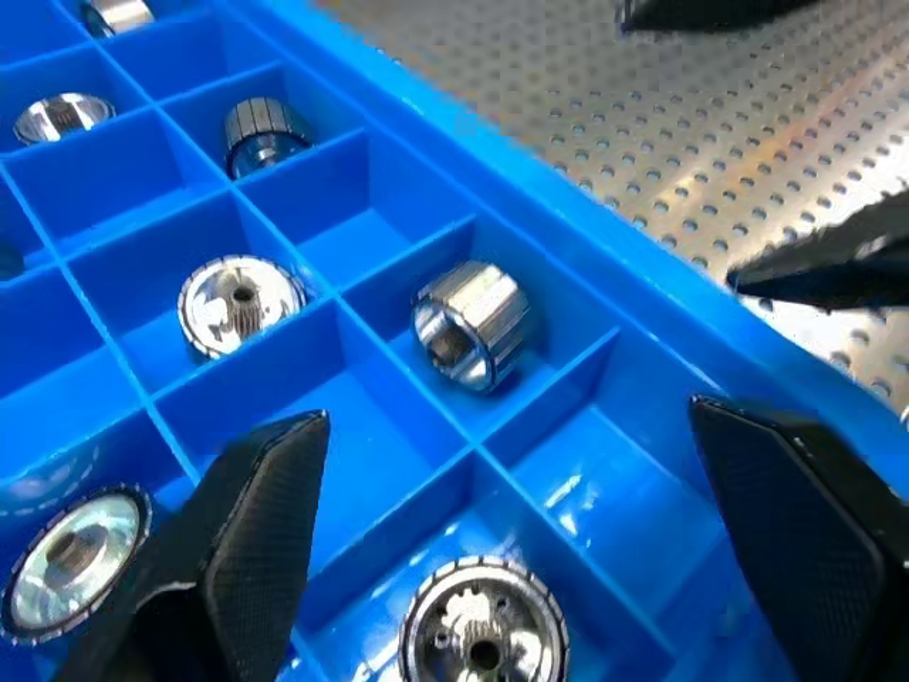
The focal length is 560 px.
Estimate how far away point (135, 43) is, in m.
0.221
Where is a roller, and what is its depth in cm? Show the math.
Pixel: (477, 634)
Opposite edges: (405, 619), (564, 619)
Size in pixels = 564 − 405 = 159 px
Real size ≈ 3.7 cm
Depth = focal length × real size / size in pixels = 560 × 3.7 / 159 = 13.0 cm
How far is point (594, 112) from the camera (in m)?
0.292
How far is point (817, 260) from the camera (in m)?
0.089
